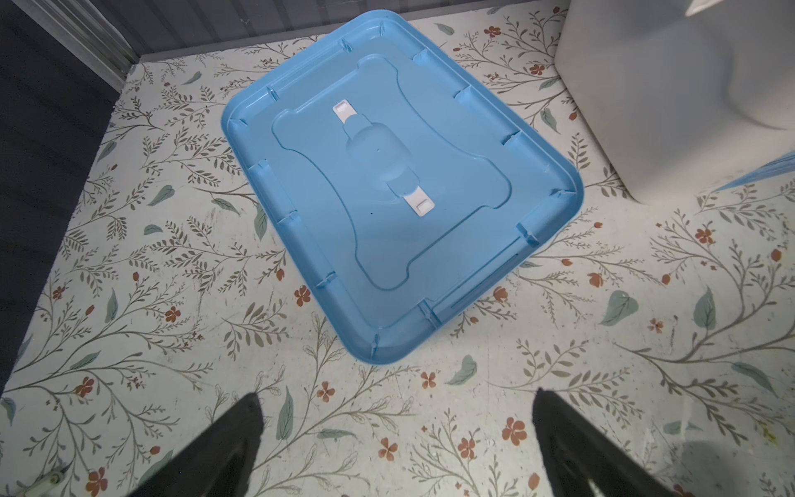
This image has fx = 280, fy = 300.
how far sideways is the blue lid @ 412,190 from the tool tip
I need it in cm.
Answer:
Best guess: 1.7 centimetres right.
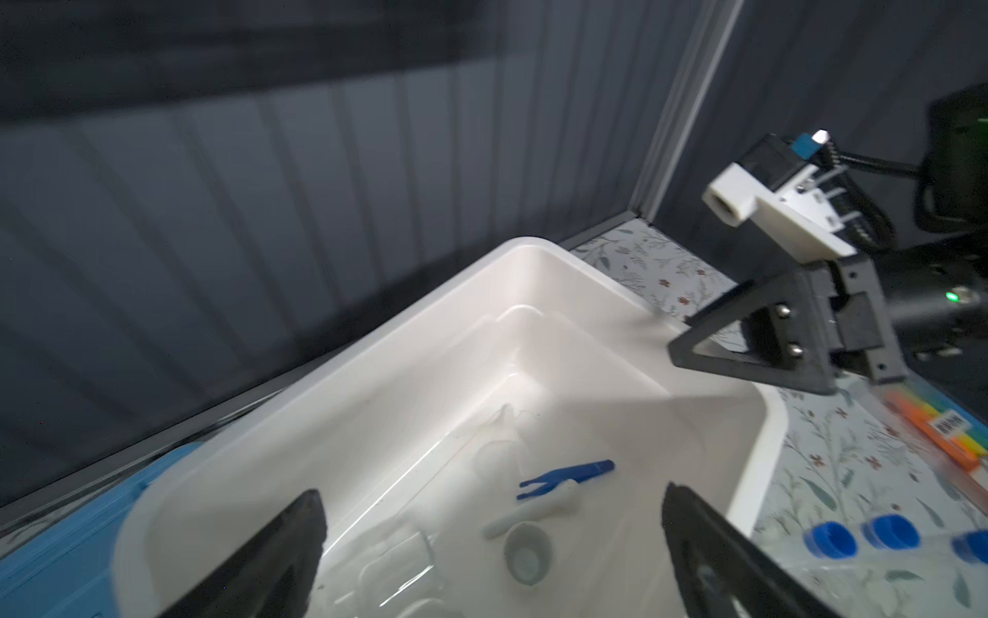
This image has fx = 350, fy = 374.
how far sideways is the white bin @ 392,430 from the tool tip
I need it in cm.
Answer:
Best guess: 9.0 centimetres left.
